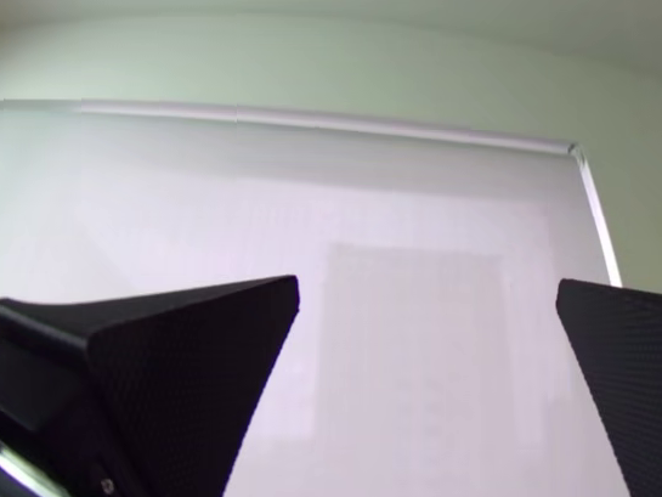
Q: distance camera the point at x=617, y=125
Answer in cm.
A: 88.2 centimeters
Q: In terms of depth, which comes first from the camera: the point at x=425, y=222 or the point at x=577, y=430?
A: The point at x=577, y=430
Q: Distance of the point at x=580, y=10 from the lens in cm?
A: 88.2 centimeters
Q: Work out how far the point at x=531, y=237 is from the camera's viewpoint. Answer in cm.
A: 73.6 centimeters
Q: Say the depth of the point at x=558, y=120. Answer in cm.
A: 88.4 centimeters
